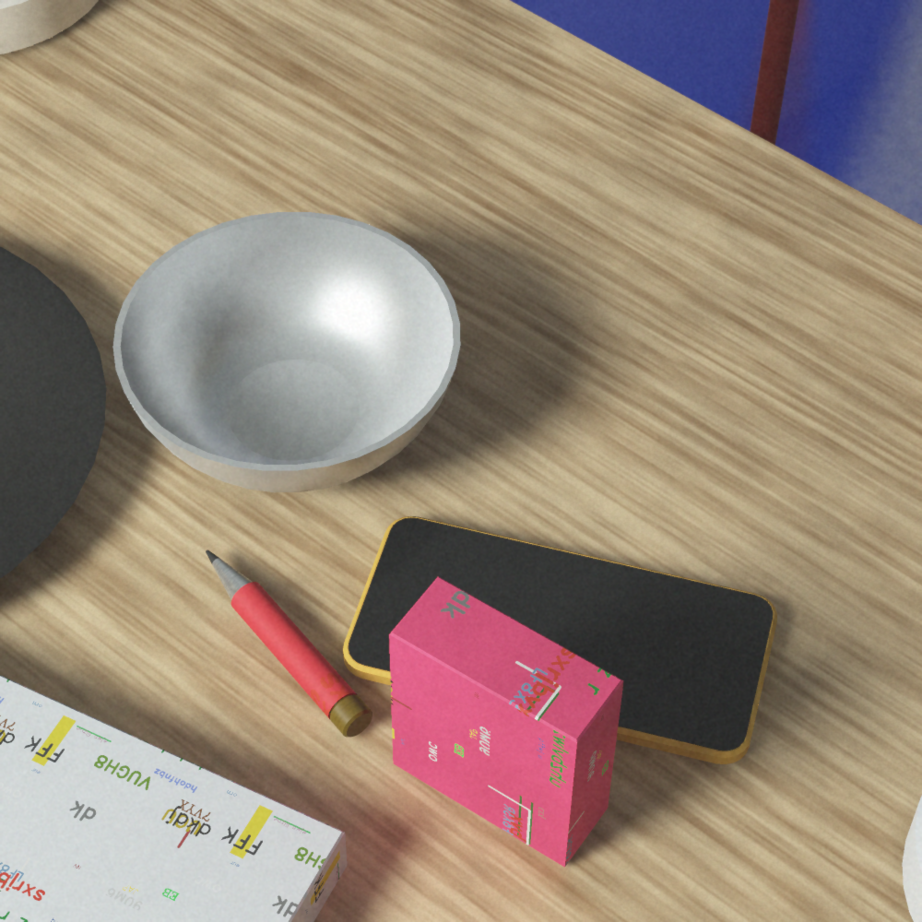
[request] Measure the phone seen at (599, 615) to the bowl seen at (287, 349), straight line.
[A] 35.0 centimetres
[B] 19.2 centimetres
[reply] [B]
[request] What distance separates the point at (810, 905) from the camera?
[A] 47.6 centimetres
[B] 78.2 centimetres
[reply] [B]
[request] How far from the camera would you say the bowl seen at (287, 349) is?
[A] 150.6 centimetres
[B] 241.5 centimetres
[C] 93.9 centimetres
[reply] [C]
